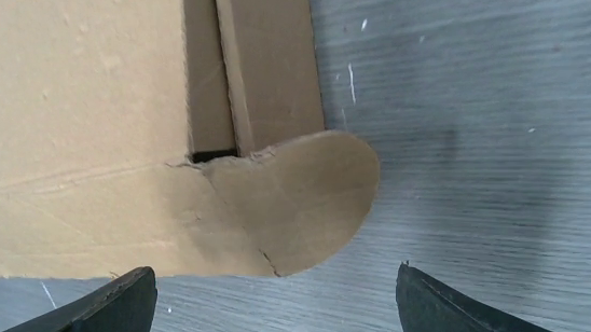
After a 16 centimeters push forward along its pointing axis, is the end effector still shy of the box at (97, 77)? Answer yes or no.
no
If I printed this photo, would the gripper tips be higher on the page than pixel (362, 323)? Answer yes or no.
yes
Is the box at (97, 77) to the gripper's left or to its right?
left
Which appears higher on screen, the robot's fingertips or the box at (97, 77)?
the box at (97, 77)
